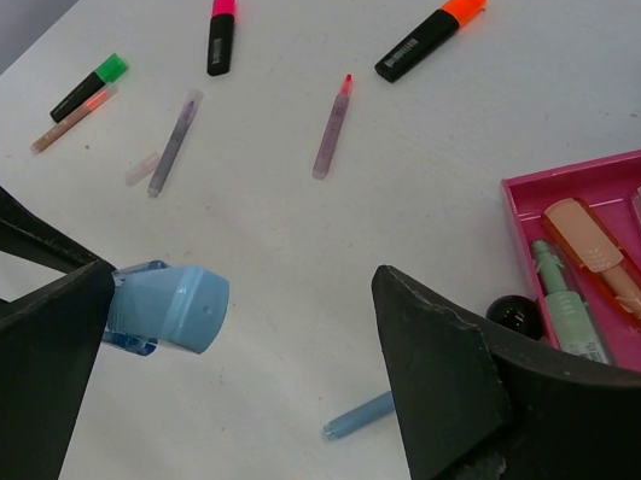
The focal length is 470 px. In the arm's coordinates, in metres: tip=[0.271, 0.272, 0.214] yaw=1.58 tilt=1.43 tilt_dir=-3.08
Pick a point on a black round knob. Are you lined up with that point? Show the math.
Black round knob: at (514, 312)
Where the gripper would land if lowered vertically: (356, 394)
Gap right in the picture ≈ 0.098 m
Gap up in the picture ≈ 0.030 m
Picture right, in the arm's axes = (cos(yaw), sin(yaw)) = (cos(1.58), sin(1.58)) = (-0.009, 1.000)
Picture up, in the arm's axes = (-sin(yaw), cos(yaw)) = (-1.000, -0.009)
Move = gap right * picture right + gap up * picture up = 0.098 * (-0.009, 1.000) + 0.030 * (-1.000, -0.009) = (-0.031, 0.098) m
Goal = tip + move = (0.271, 0.272) + (-0.031, 0.098) = (0.240, 0.370) m
Length of the move = sqrt((-0.031)^2 + 0.098^2) = 0.103 m
Lined up (within 0.02 m)? 0.103 >= 0.02, so no
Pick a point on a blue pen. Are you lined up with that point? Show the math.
Blue pen: at (379, 407)
Where the gripper would land if lowered vertically: (356, 394)
Gap right in the picture ≈ 0.014 m
Gap up in the picture ≈ -0.010 m
Picture right, in the arm's axes = (cos(yaw), sin(yaw)) = (cos(1.58), sin(1.58)) = (-0.009, 1.000)
Picture up, in the arm's axes = (-sin(yaw), cos(yaw)) = (-1.000, -0.009)
Move = gap right * picture right + gap up * picture up = 0.014 * (-0.009, 1.000) + (-0.010) * (-1.000, -0.009) = (0.010, 0.014) m
Goal = tip + move = (0.271, 0.272) + (0.010, 0.014) = (0.281, 0.286) m
Length of the move = sqrt(0.010^2 + 0.014^2) = 0.017 m
Lined up (within 0.02 m)? 0.017 < 0.02, so yes
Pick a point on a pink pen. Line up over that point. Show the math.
Pink pen: at (342, 99)
Where the gripper would land if lowered vertically: (356, 394)
Gap right in the picture ≈ 0.014 m (measured in the arm's xy plane; from this camera angle, the point appears left of the landing spot)
Gap up in the picture ≈ 0.241 m
Picture right, in the arm's axes = (cos(yaw), sin(yaw)) = (cos(1.58), sin(1.58)) = (-0.009, 1.000)
Picture up, in the arm's axes = (-sin(yaw), cos(yaw)) = (-1.000, -0.009)
Move = gap right * picture right + gap up * picture up = 0.014 * (-0.009, 1.000) + 0.241 * (-1.000, -0.009) = (-0.241, 0.012) m
Goal = tip + move = (0.271, 0.272) + (-0.241, 0.012) = (0.030, 0.284) m
Length of the move = sqrt((-0.241)^2 + 0.012^2) = 0.241 m
Lined up already (within 0.02 m)? 0.241 >= 0.02, so no
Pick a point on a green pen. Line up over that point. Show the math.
Green pen: at (570, 316)
Where the gripper would land if lowered vertically: (356, 394)
Gap right in the picture ≈ 0.127 m
Gap up in the picture ≈ 0.028 m
Picture right, in the arm's axes = (cos(yaw), sin(yaw)) = (cos(1.58), sin(1.58)) = (-0.009, 1.000)
Picture up, in the arm's axes = (-sin(yaw), cos(yaw)) = (-1.000, -0.009)
Move = gap right * picture right + gap up * picture up = 0.127 * (-0.009, 1.000) + 0.028 * (-1.000, -0.009) = (-0.029, 0.127) m
Goal = tip + move = (0.271, 0.272) + (-0.029, 0.127) = (0.242, 0.399) m
Length of the move = sqrt((-0.029)^2 + 0.127^2) = 0.130 m
Lined up already (within 0.02 m)? 0.130 >= 0.02, so no
